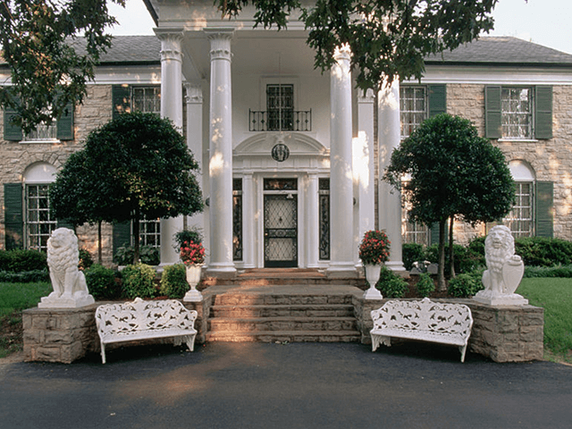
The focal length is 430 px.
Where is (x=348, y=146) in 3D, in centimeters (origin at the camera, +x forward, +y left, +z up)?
(1004, -146, 160)

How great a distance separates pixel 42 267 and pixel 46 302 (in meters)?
7.61

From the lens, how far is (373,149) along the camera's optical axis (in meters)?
12.7

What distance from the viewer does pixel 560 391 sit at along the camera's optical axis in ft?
16.1

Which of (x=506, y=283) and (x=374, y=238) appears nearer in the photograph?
(x=506, y=283)

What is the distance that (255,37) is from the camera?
1080cm

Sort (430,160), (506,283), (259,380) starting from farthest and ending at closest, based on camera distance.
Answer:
(430,160) → (506,283) → (259,380)

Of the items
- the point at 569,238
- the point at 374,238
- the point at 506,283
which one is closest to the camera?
the point at 506,283

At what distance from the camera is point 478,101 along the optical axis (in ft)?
47.8

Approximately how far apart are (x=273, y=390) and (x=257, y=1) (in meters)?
5.05

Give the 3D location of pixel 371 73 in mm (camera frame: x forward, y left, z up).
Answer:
(5969, -1192, 1962)

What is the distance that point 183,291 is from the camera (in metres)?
8.85

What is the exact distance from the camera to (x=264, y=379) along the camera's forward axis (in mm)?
5345

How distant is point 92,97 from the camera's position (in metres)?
14.6

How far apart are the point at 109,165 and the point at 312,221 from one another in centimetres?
608

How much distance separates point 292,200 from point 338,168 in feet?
11.3

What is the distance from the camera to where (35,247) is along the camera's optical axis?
14630mm

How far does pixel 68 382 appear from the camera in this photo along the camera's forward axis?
5.35m

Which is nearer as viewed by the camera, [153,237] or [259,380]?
[259,380]

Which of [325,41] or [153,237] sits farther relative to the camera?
[153,237]

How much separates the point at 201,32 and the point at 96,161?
13.7 ft

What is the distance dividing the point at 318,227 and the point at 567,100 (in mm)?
9850

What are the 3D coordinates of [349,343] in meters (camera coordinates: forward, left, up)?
(7.21, -1.06, -2.17)
